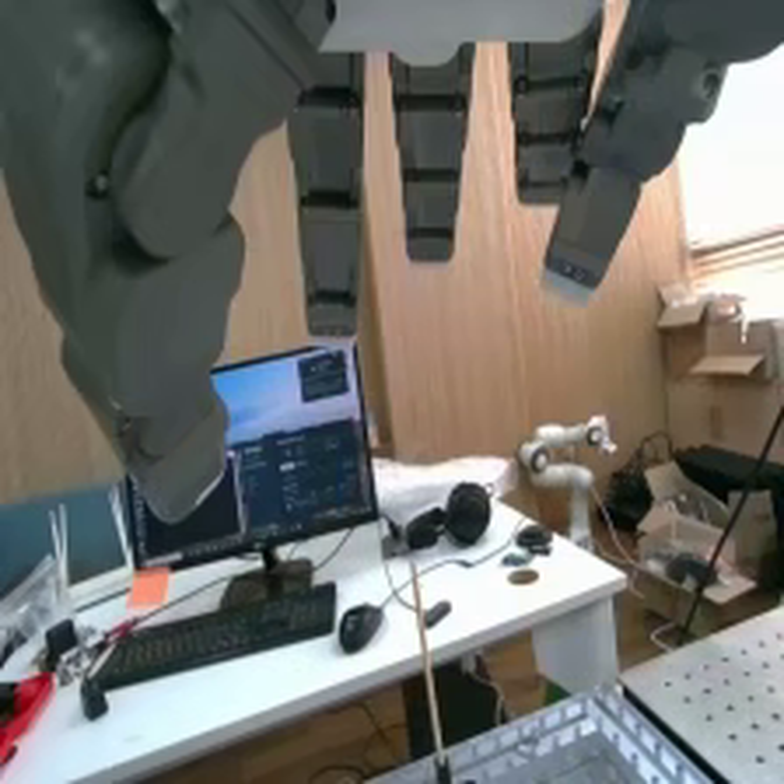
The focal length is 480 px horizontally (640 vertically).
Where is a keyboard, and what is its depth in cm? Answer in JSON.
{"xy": [215, 638], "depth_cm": 91.2}
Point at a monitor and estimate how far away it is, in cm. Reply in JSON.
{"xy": [299, 449], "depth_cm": 111.2}
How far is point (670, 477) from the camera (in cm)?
266.0
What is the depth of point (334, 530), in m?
1.103
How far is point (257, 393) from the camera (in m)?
1.116
